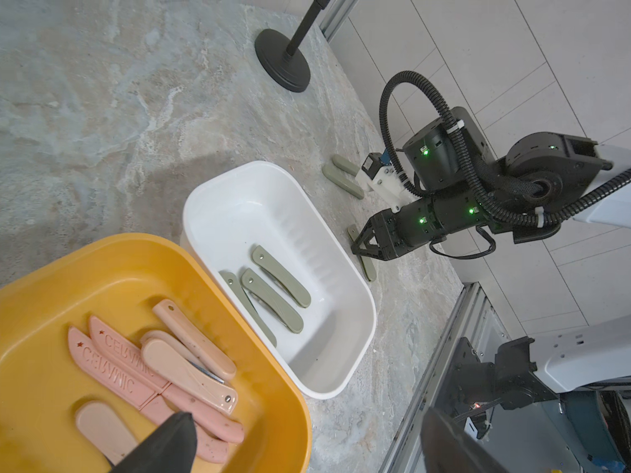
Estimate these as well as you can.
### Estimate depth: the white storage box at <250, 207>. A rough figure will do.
37cm.

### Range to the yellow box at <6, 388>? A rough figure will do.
19cm.

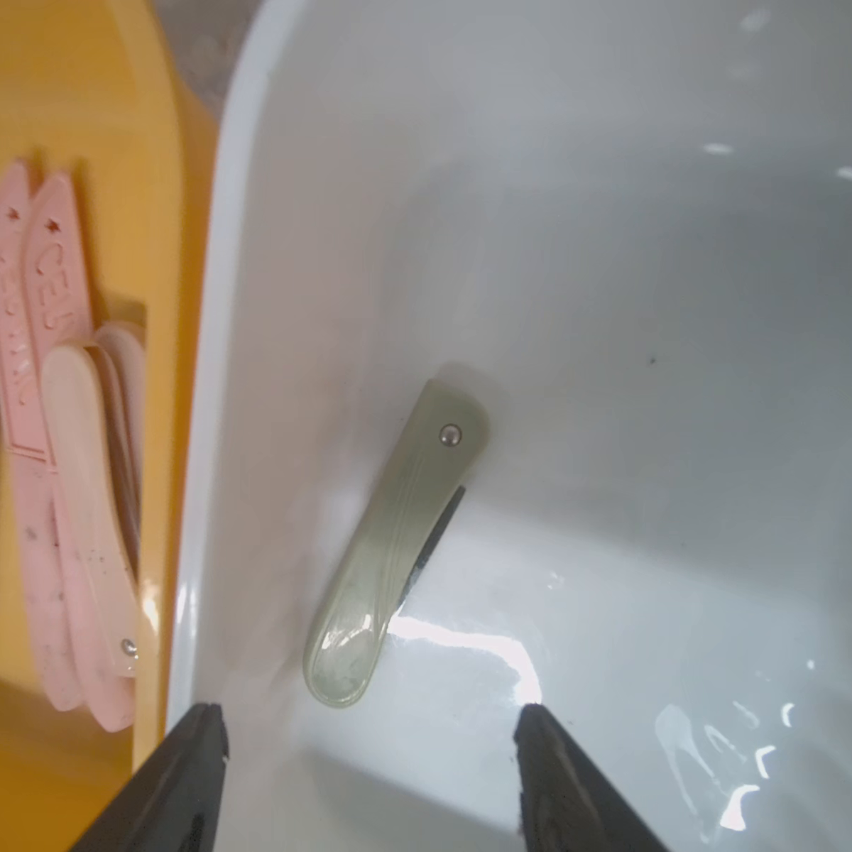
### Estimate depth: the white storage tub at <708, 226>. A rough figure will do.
12cm.

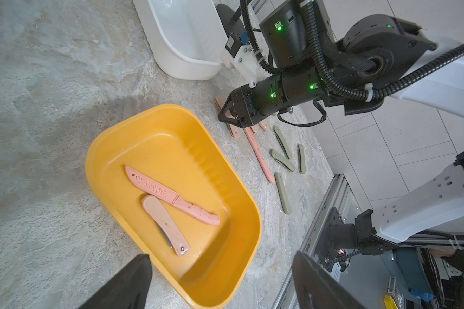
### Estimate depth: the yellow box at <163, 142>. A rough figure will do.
29cm.

